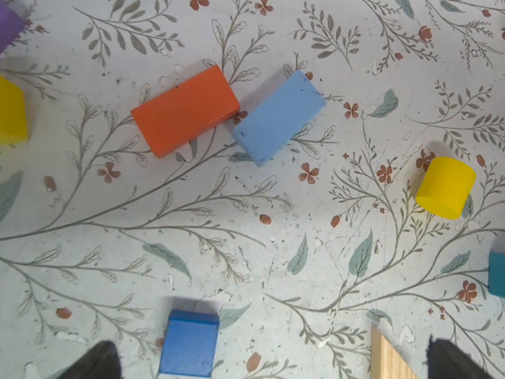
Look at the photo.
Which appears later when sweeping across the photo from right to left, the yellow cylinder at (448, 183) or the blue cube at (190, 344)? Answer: The blue cube
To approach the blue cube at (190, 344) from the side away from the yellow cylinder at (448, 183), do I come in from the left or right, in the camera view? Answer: Left
